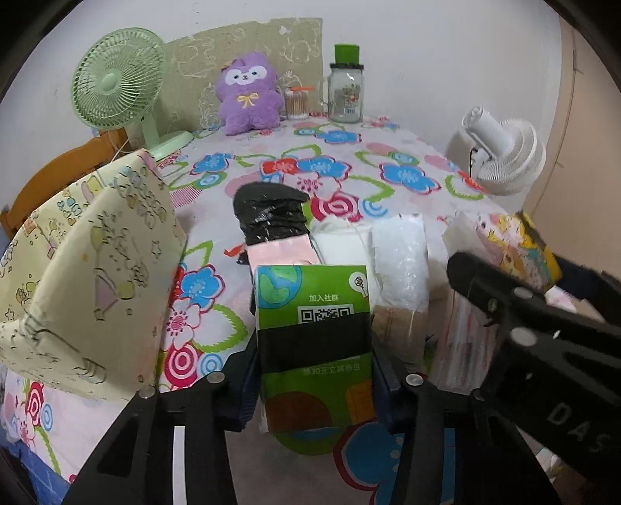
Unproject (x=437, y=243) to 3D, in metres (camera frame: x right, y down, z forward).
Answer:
(0.111, -0.025, 0.191)

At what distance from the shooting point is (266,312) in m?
0.098

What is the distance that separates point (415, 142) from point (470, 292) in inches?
15.96

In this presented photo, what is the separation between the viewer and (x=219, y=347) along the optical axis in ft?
0.446

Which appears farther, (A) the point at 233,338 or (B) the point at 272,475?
(A) the point at 233,338

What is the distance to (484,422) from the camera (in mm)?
46

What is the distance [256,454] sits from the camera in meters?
0.095

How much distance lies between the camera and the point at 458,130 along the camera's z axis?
1.958ft

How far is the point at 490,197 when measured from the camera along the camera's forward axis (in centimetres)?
25.2

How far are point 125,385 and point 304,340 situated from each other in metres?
0.098

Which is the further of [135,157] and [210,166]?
[210,166]

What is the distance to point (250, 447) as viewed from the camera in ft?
0.321

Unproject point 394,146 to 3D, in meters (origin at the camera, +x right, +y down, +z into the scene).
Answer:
(0.140, -0.213, 0.350)

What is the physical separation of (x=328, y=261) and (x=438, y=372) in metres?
0.096

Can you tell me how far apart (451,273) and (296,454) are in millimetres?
118

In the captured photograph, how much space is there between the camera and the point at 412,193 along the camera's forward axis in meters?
0.246

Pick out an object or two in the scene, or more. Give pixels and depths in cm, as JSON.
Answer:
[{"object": "purple plush", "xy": [248, 93], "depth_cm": 37.2}, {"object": "floral worktop", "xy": [349, 163], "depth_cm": 29.3}]

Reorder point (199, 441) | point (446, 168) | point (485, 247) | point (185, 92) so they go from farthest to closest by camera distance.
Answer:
point (185, 92)
point (446, 168)
point (485, 247)
point (199, 441)
